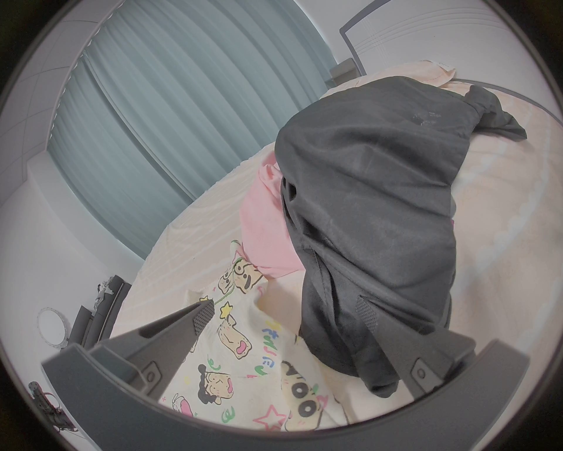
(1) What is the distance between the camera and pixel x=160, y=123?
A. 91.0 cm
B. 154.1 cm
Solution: A. 91.0 cm
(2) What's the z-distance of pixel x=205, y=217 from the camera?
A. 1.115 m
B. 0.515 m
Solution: B. 0.515 m
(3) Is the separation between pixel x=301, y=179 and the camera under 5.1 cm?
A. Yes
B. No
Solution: B. No
